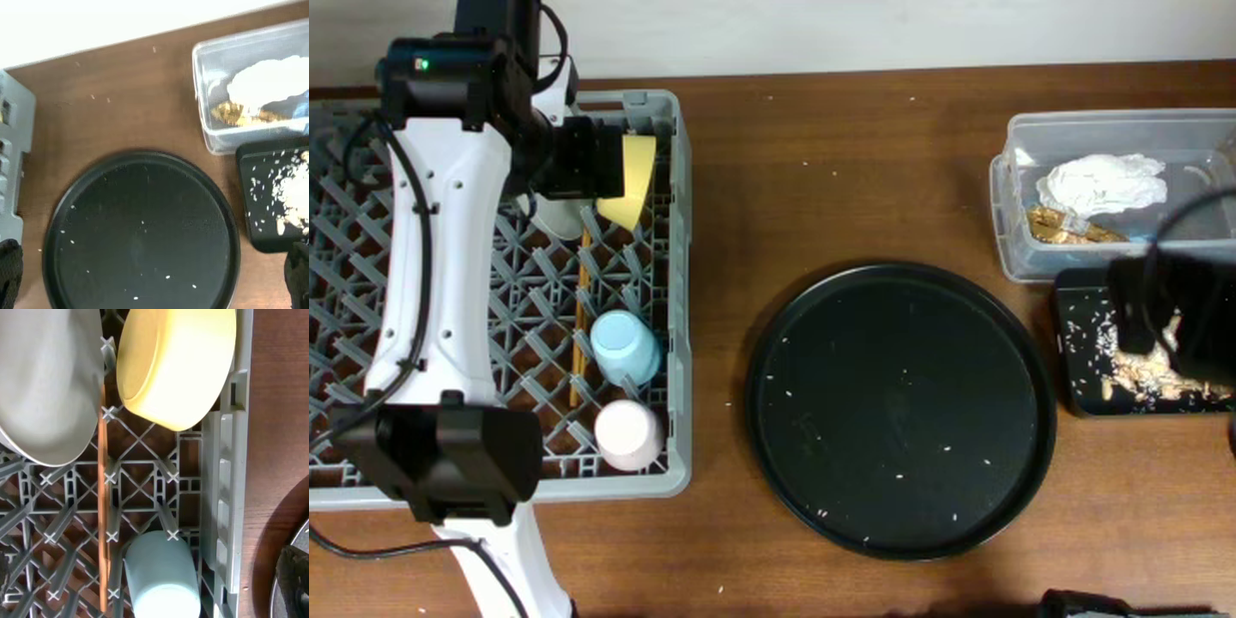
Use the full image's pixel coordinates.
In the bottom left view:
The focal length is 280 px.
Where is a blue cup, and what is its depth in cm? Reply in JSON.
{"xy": [161, 575], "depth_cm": 23.9}
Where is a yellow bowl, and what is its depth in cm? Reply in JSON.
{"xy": [175, 365], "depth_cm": 18.3}
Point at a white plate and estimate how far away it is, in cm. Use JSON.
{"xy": [33, 386], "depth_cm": 19.5}
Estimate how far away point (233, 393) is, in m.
0.237
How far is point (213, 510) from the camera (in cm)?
27.8
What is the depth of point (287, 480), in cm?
33.8
